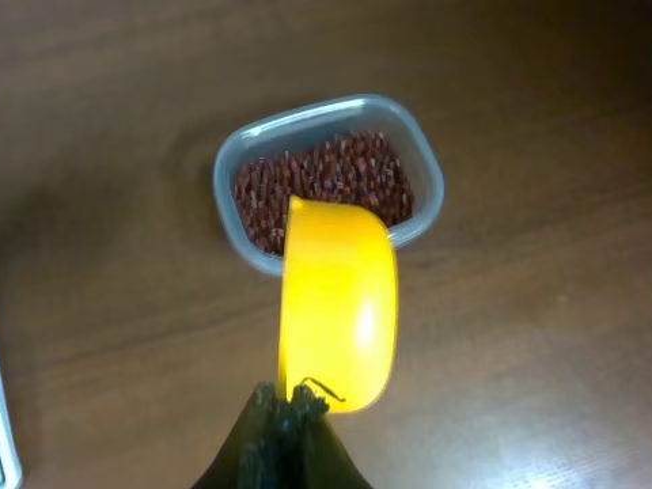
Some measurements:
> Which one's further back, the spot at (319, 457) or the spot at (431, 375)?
the spot at (431, 375)
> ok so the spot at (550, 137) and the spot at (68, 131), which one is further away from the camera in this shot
the spot at (550, 137)
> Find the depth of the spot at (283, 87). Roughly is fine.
423 millimetres
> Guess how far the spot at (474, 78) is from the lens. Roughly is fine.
456 millimetres
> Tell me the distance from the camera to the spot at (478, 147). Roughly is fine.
431 millimetres
